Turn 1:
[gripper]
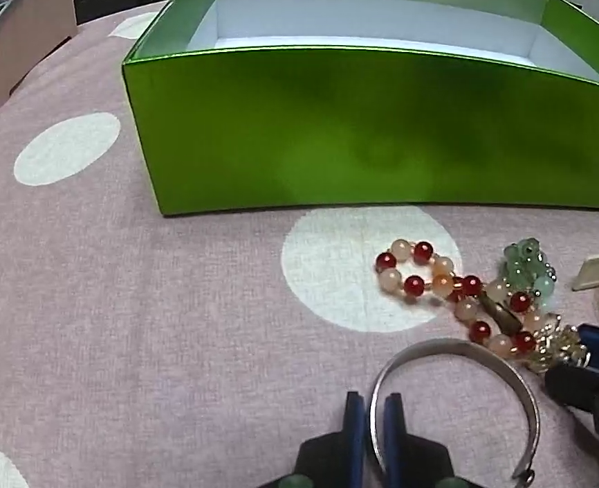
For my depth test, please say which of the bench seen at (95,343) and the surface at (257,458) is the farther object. bench seen at (95,343)
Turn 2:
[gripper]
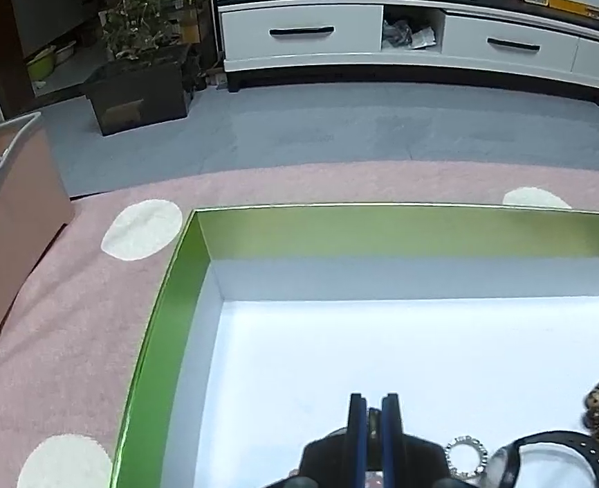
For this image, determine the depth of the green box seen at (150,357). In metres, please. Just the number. 0.158
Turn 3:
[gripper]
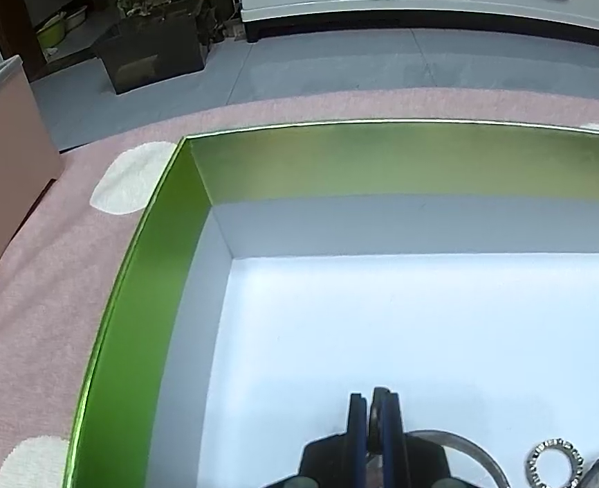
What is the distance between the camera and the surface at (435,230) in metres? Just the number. 0.177
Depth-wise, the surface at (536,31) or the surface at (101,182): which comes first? surface at (101,182)
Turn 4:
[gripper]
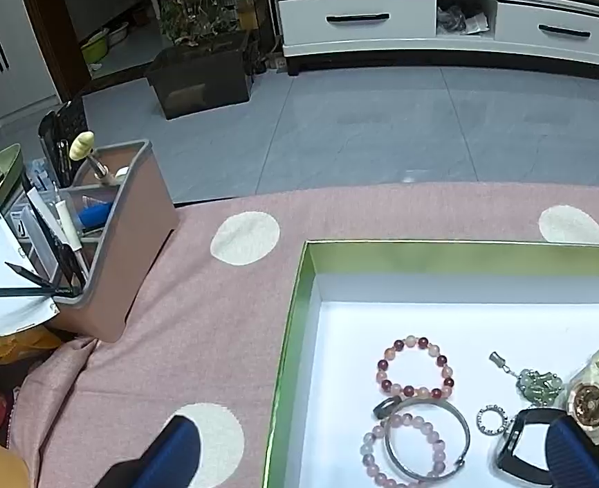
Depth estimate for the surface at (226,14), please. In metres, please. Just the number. 1.635
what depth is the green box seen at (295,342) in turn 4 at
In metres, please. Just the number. 0.264
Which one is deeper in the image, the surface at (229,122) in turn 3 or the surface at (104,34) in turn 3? surface at (104,34) in turn 3
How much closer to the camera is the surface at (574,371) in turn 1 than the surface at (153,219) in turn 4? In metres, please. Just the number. 0.310
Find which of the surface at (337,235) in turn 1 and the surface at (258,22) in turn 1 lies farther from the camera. surface at (258,22) in turn 1
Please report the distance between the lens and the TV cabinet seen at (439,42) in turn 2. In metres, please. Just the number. 1.503
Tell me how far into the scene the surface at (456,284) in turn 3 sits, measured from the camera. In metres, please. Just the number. 0.178
